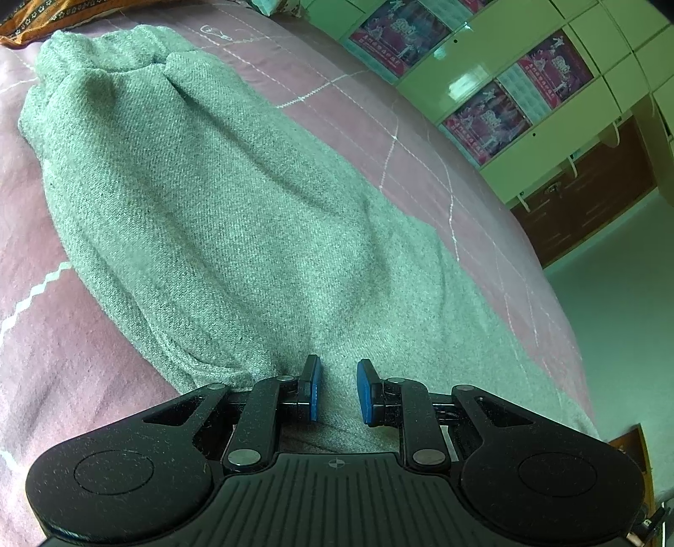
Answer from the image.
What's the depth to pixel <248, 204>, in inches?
It's roughly 6.0 in from the lens.
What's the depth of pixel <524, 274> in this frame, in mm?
Around 702 mm.
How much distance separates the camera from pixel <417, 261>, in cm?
Maybe 24.8 cm.
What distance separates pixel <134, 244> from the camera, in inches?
Somewhere near 3.9 in.
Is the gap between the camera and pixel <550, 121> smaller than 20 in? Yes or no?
no
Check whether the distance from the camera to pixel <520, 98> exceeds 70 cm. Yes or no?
yes
